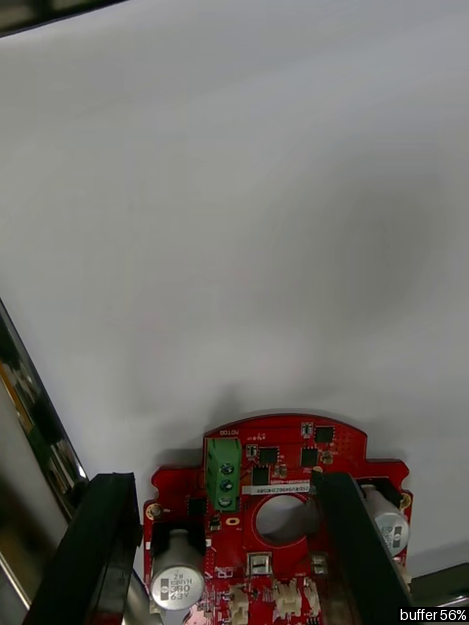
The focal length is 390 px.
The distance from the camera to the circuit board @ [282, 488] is 12.5 centimeters.
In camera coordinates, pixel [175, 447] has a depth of 12.4 centimeters.
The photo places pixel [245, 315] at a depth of 11.4 centimeters.
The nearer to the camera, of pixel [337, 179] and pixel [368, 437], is pixel [337, 179].
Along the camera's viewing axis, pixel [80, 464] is 12.2 centimeters out.
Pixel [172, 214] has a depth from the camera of 10.5 centimeters.
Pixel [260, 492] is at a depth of 12.5 centimeters.
